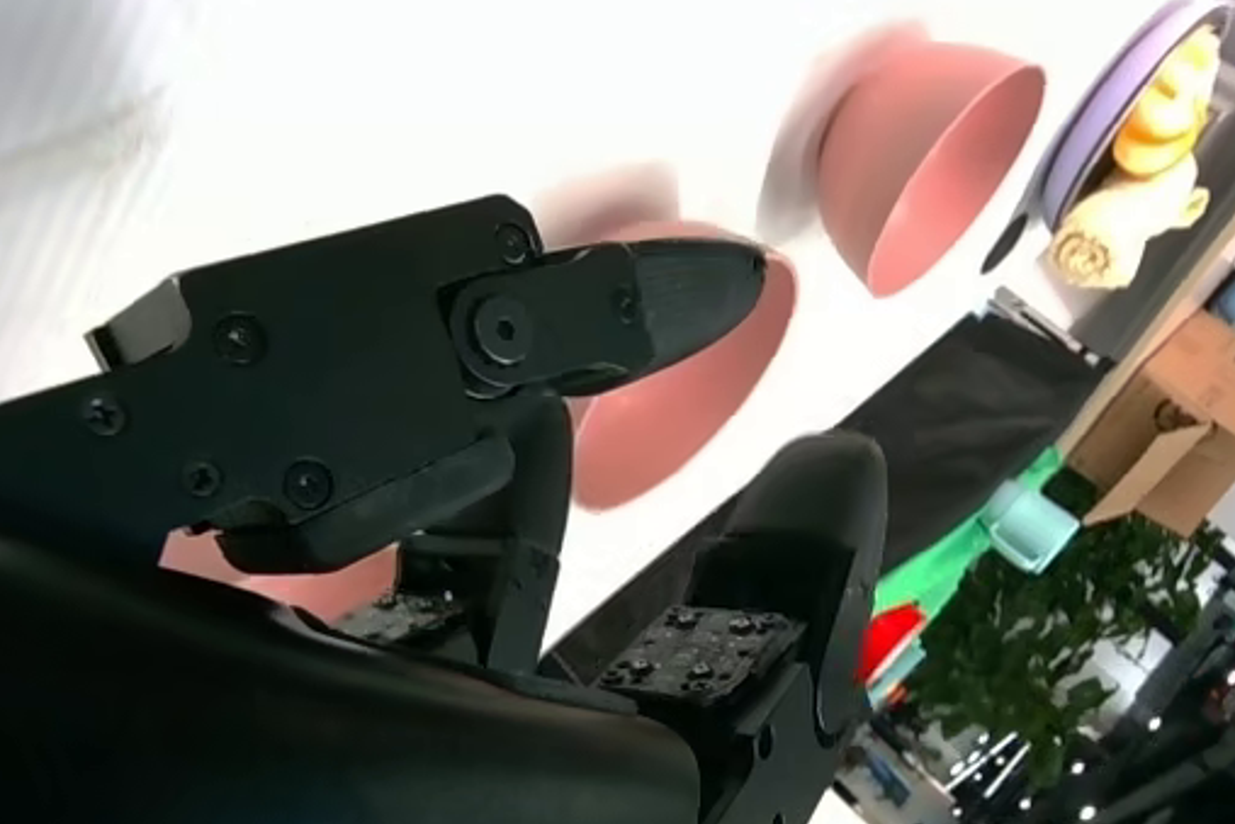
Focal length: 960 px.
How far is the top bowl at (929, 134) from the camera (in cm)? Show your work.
Physical size ≈ 9.8 cm
Opposite edges: (841, 253), (988, 51)
Size in the image = √((988 - 841)² + (253 - 51)²) = 250 px
Depth = focal length · physical size / size in the image = 960 · 9.8 / 250 = 37.6 cm
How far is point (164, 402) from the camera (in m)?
0.07
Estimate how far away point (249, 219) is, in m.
0.23
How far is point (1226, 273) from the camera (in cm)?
210.2
